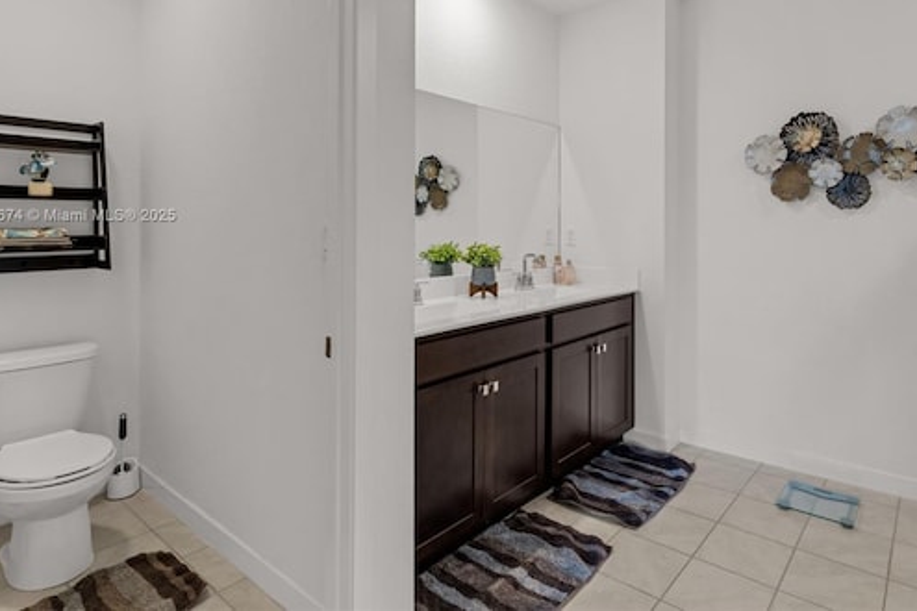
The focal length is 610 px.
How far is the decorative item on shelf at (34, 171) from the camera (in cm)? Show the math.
Opposite edges: (36, 150), (36, 197)
Physical span ≈ 19.2 cm
Span in pixels = 197 - 150 = 47 px
Distance = focal length × physical span / span in pixels = 610 × 19.2 / 47 = 249.2 cm
